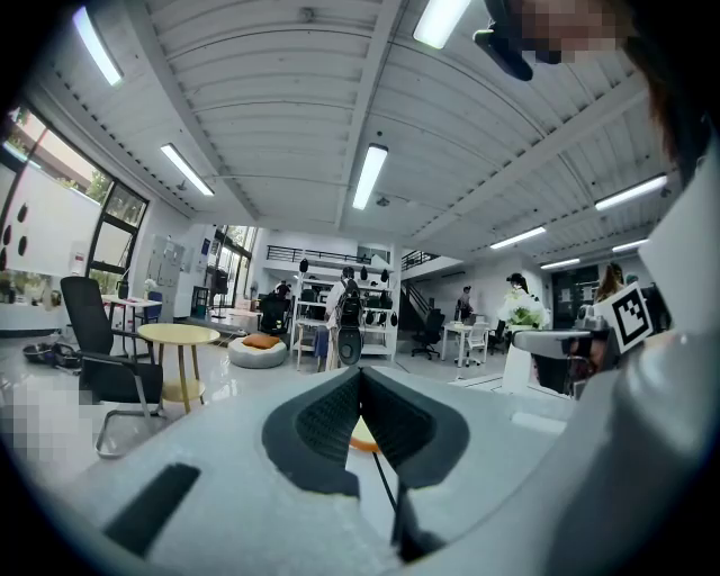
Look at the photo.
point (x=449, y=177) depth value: 1961 mm
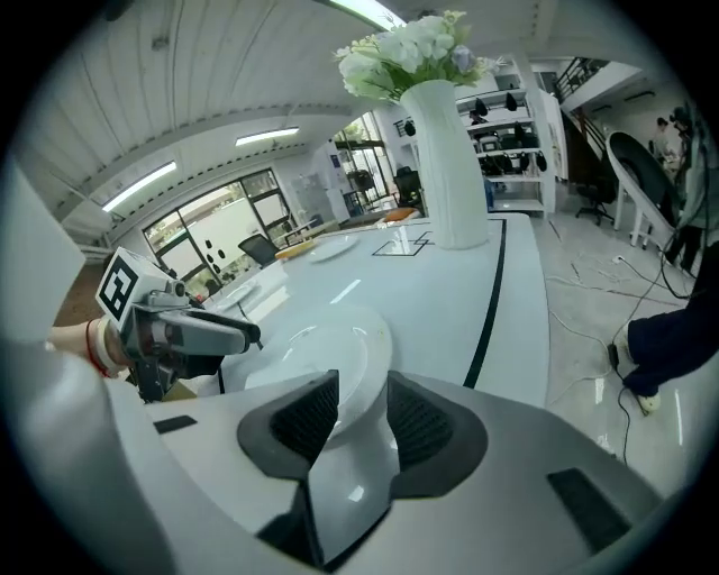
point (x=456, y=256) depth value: 219 mm
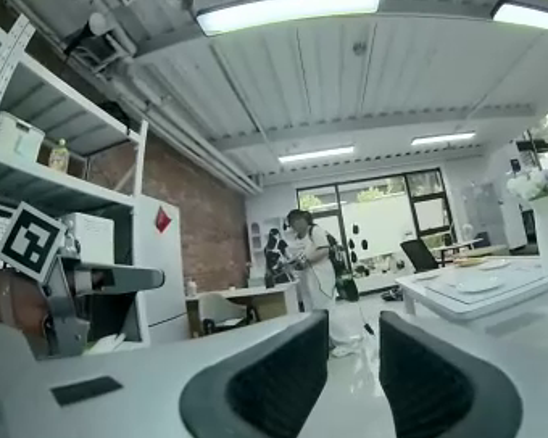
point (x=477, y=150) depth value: 3646 mm
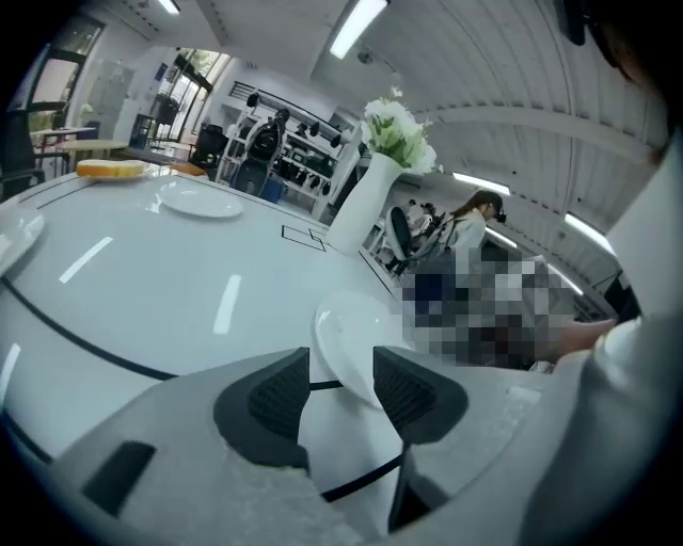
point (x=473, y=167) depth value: 2370 mm
